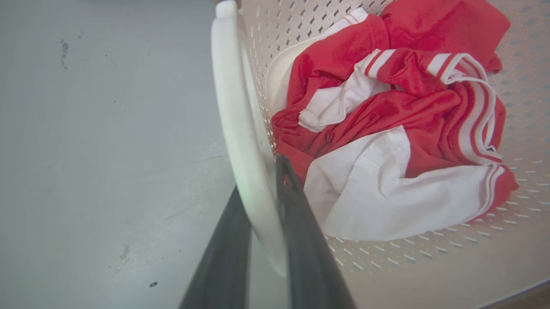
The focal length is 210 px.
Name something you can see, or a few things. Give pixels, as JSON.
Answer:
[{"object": "side handle", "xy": [231, 107]}]

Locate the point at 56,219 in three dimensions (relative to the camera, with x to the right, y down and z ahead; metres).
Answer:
(-0.254, 0.084, 0.227)

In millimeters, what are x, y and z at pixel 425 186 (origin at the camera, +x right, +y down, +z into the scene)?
(120, 32, 166)

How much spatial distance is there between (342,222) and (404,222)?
1.84 inches

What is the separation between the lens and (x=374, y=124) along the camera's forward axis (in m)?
0.197

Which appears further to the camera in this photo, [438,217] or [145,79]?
[145,79]

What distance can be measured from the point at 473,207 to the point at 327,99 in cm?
15.2

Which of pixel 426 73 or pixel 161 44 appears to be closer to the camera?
pixel 426 73

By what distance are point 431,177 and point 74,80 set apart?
38.5 centimetres

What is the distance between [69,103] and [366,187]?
33.5cm

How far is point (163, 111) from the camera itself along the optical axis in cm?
24.1

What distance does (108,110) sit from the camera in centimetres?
23.7

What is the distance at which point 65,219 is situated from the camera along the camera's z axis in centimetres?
22.8

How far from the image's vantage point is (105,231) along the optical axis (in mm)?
229

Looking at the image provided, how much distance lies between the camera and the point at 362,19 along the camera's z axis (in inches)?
8.47

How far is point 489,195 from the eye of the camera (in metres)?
0.157

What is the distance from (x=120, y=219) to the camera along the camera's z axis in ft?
0.753
